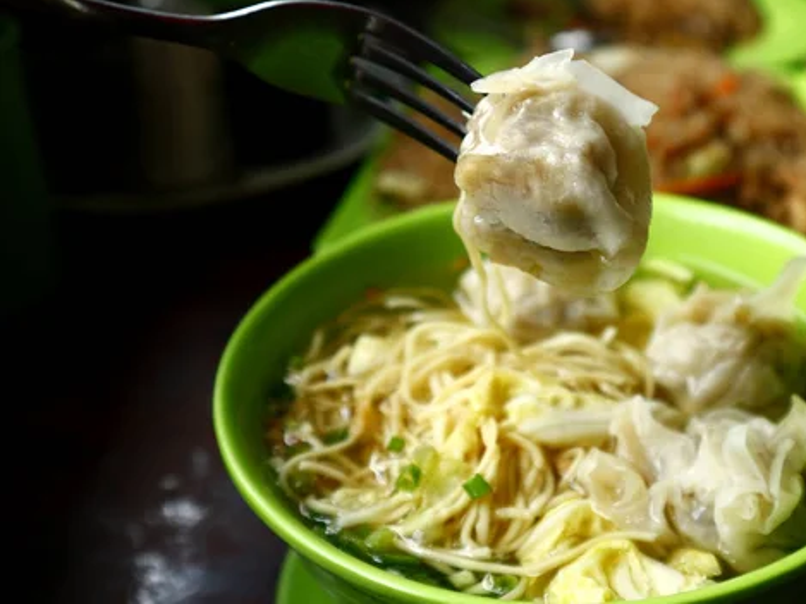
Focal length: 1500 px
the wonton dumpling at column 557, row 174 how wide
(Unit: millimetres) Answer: Around 38 mm across.
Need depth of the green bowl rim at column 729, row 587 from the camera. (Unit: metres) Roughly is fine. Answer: Roughly 0.27 m from the viewpoint.
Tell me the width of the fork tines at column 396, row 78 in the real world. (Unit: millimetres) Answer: 21 mm wide.
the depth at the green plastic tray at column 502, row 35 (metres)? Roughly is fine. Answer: It's 0.66 m away.
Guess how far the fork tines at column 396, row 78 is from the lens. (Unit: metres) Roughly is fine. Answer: Close to 0.34 m.
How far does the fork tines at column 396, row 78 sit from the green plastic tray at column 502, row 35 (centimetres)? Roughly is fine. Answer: Best guess: 32 cm.
